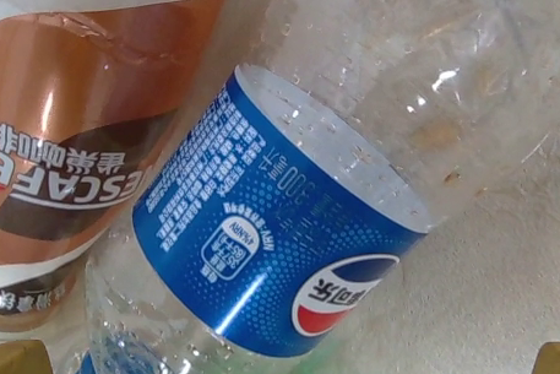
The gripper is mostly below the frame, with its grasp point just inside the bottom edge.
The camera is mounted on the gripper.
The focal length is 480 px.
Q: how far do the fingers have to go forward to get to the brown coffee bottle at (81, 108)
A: That'd be 3.8 centimeters.
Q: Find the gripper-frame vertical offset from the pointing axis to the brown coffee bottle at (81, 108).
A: Go 4.0 centimeters up.
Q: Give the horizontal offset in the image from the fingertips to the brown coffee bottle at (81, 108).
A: Best guess: 4.9 centimeters to the left.
